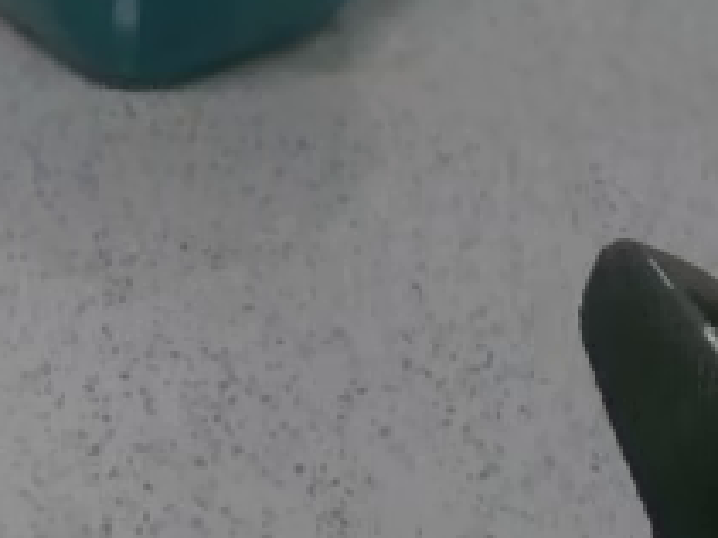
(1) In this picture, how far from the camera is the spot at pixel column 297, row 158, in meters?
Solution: 0.438 meters
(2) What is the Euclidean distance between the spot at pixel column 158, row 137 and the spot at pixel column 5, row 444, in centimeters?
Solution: 16.1 centimeters
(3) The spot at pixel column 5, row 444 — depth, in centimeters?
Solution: 31.0 centimeters
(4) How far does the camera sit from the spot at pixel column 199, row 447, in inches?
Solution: 12.8 inches
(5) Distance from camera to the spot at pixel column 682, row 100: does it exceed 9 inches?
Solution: yes
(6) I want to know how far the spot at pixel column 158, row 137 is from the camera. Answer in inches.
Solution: 17.0 inches
